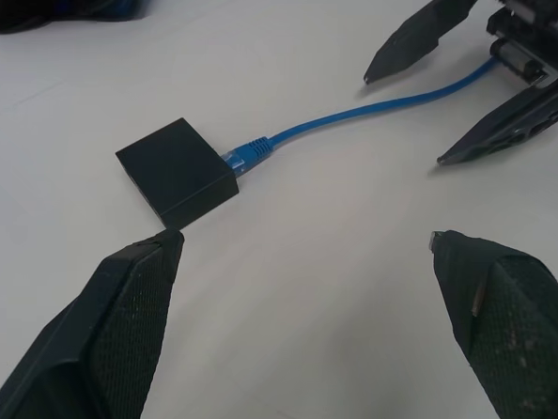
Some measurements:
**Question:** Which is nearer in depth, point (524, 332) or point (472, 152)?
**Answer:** point (524, 332)

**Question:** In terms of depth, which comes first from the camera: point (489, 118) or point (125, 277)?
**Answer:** point (125, 277)

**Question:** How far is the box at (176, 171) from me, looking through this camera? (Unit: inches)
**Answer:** 8.1

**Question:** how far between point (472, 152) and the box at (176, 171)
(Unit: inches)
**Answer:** 6.3

